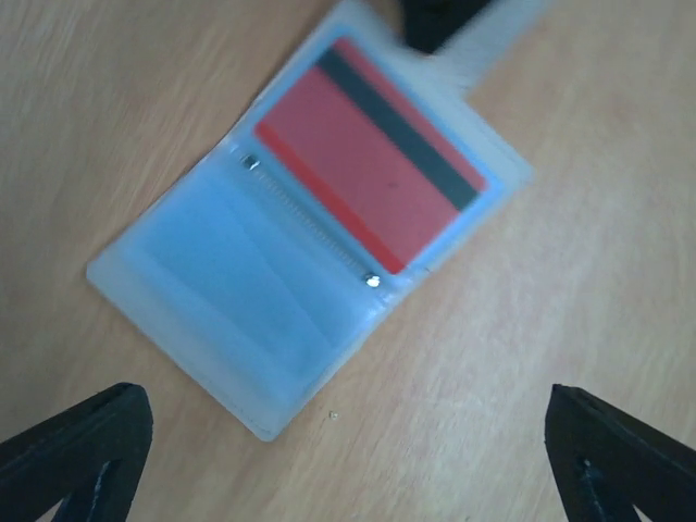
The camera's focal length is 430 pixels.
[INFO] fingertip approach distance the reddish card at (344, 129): 119 millimeters
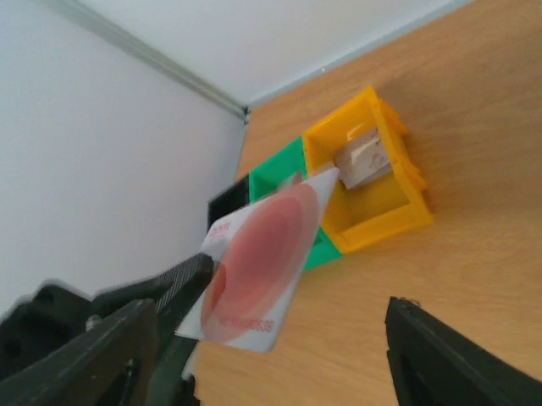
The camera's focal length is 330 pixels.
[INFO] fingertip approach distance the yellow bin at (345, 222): 318 millimeters
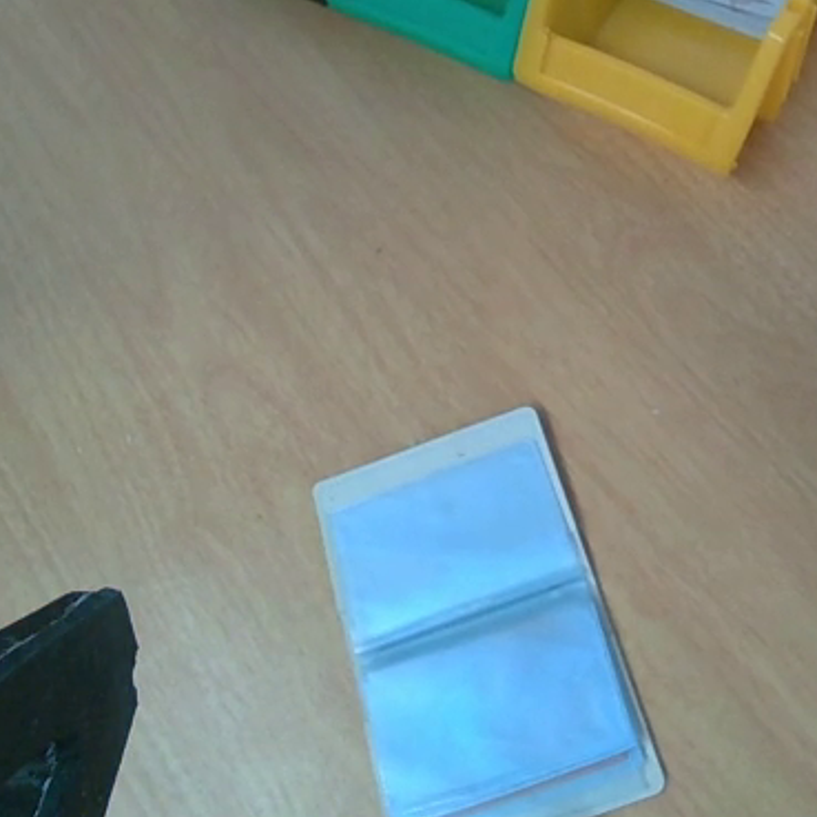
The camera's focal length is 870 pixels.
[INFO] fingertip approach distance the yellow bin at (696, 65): 398 millimeters
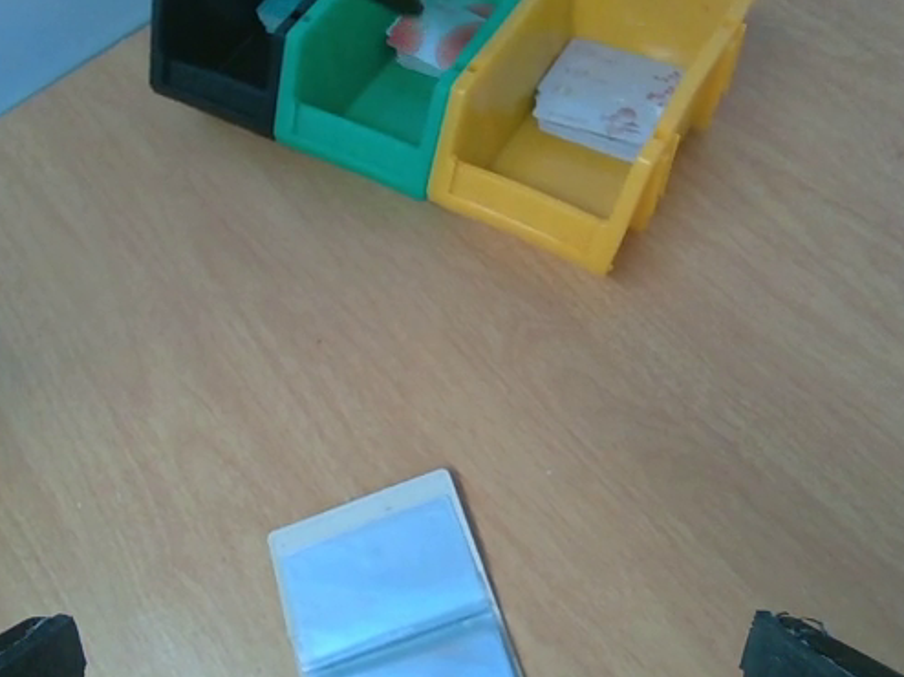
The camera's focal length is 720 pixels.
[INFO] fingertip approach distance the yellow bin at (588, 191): 391 millimeters
